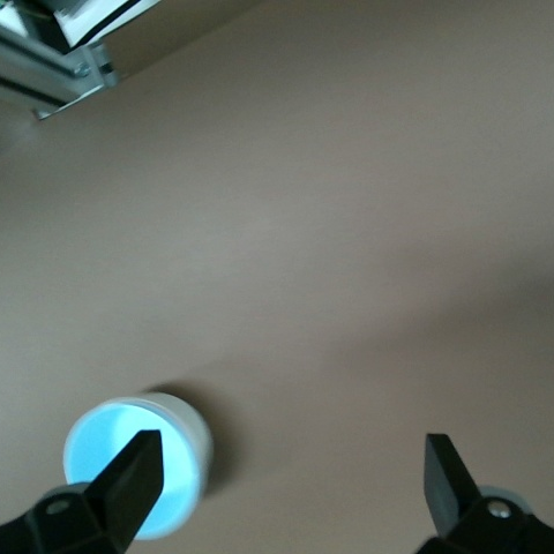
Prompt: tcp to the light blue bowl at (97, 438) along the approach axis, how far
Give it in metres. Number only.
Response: 0.233

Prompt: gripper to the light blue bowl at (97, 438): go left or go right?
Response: left

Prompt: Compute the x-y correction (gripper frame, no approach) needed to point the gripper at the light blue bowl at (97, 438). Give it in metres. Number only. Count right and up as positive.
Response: [-0.198, -0.114]

